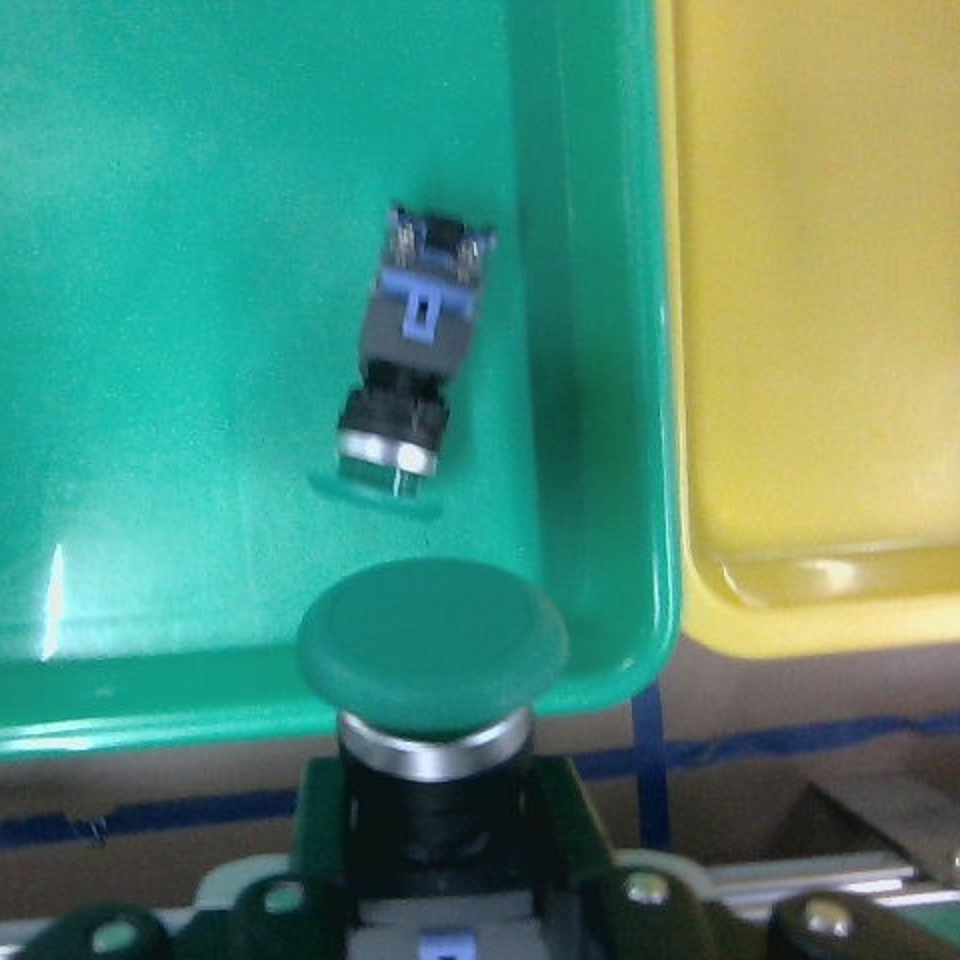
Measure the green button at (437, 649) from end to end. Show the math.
Physical span: about 4.0 cm
Edges: (299, 649), (567, 649)
Span in pixels = 567 - 299 = 268 px
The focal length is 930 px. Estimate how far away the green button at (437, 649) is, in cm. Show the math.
Depth = focal length * physical span / span in pixels = 930 * 4.0 / 268 = 13.9 cm
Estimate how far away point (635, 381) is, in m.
0.268
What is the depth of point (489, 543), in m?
0.297
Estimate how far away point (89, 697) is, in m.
0.284
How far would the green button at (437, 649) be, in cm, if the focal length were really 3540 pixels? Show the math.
Depth = focal length * physical span / span in pixels = 3540 * 4.0 / 268 = 52.8 cm
